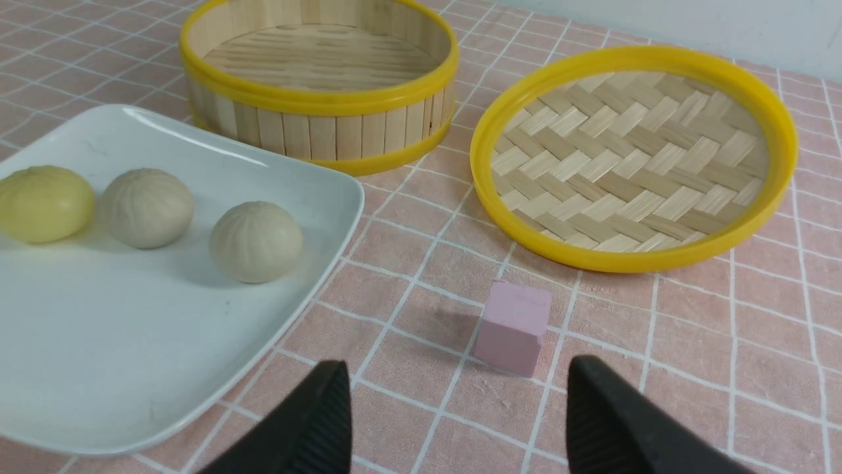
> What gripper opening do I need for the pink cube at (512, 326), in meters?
approx. 0.033 m
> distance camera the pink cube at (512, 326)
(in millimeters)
approx. 311 mm
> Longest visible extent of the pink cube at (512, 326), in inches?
approx. 1.9 in
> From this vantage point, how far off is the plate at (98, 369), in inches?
approx. 12.1 in
